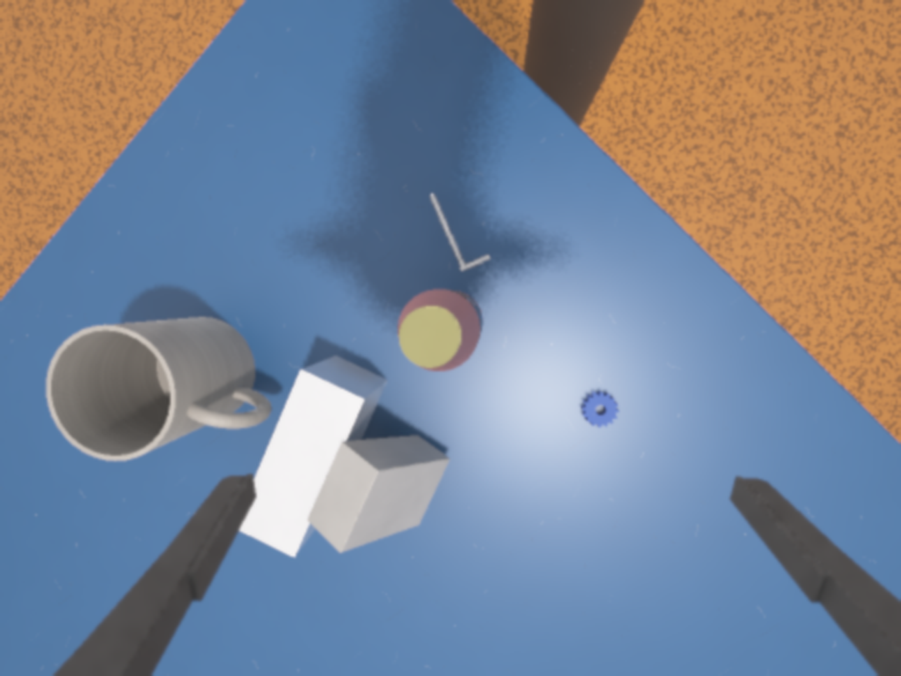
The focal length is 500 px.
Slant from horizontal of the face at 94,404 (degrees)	90
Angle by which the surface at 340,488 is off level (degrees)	28
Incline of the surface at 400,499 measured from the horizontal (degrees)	62
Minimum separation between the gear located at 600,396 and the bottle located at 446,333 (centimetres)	9.1
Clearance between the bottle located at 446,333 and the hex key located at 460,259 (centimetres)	1.4
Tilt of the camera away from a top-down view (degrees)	7
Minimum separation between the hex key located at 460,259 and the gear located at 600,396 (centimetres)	12.4
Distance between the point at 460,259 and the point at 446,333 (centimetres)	13.9
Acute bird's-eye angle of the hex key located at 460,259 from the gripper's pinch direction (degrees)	66
